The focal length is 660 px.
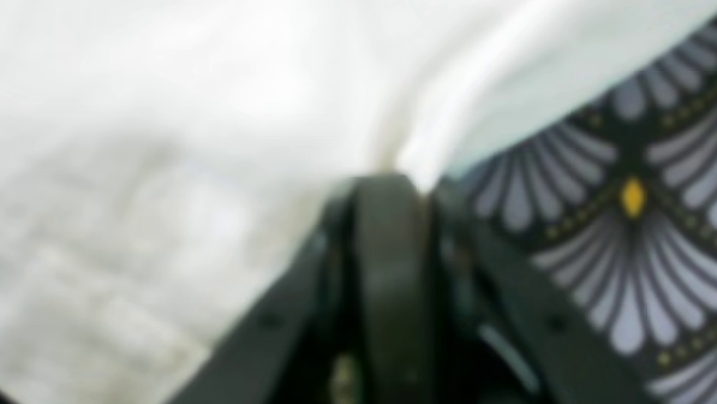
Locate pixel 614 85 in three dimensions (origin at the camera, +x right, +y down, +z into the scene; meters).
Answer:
(0.042, -0.019, 0.106)

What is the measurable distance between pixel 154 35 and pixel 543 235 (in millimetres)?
84

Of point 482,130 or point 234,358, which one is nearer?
point 234,358

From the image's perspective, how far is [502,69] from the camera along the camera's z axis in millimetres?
105

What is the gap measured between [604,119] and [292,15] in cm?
5.9

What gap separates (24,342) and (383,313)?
0.263 feet

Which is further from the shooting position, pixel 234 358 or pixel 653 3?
pixel 653 3

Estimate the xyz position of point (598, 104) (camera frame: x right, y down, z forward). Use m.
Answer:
(0.040, -0.016, 0.107)

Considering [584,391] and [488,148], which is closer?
[584,391]

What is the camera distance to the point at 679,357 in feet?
0.323

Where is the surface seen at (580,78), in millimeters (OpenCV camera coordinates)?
(36, -19, 105)

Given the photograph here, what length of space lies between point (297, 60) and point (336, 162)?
2.1 centimetres

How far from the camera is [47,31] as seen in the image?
0.469 feet

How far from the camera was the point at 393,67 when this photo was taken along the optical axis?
0.380 feet

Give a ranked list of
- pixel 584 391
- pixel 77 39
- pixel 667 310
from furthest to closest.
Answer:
pixel 77 39 > pixel 667 310 > pixel 584 391

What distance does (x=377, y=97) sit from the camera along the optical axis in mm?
116

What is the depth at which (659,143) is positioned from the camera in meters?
0.106

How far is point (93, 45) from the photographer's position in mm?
139

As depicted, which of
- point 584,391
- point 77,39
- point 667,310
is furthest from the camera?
point 77,39

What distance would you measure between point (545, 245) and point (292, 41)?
0.058 meters

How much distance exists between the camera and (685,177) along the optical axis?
0.104 metres

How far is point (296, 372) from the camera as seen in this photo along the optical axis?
0.079m

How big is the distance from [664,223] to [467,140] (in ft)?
0.114
